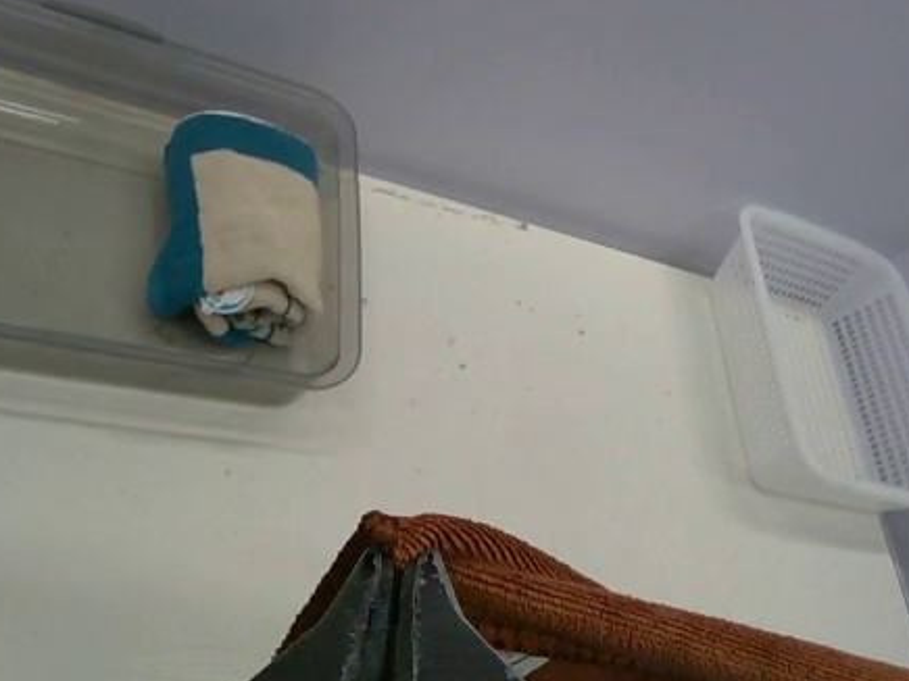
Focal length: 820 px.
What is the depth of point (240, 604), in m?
0.571
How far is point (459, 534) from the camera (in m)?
0.153
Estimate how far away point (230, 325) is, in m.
0.624
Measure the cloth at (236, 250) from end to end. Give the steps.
True size: about 19.0 cm
Edges: (233, 343), (242, 118)
Size in the image = sqrt((242 - 233)^2 + (343 - 118)^2) = 225 px
